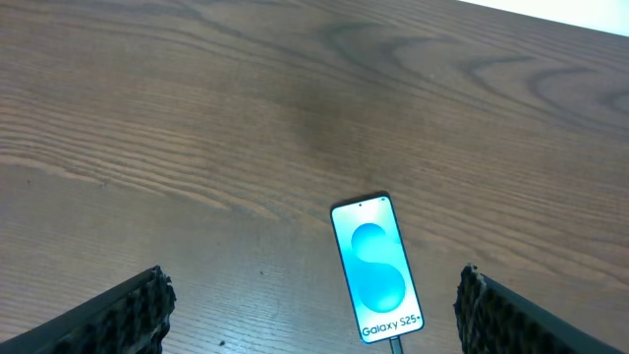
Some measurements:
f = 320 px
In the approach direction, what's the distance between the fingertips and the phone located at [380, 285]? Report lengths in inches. The phone located at [380, 285] is 7.9 inches ahead.
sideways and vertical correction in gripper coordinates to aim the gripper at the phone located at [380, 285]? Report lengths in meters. Move 0.073 meters to the right and 0.199 meters down.
